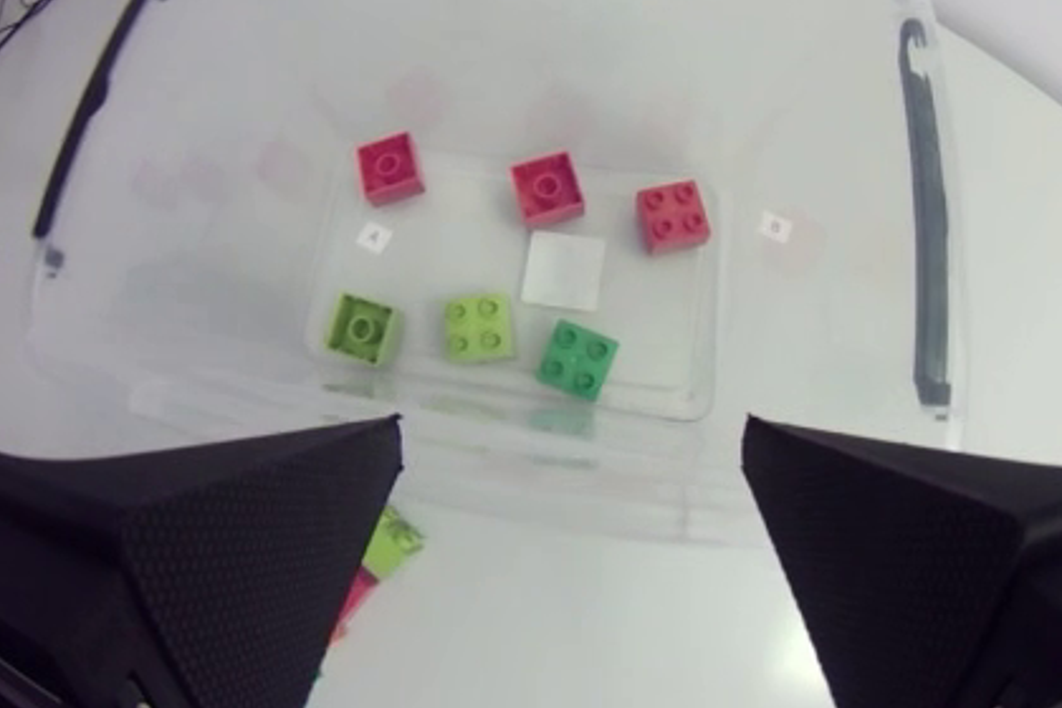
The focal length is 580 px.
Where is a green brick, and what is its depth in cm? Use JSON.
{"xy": [577, 362], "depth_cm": 27.7}
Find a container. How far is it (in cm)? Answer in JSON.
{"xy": [656, 31], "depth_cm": 22.6}
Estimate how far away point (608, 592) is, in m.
0.258
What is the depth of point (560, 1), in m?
0.217
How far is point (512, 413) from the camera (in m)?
0.286
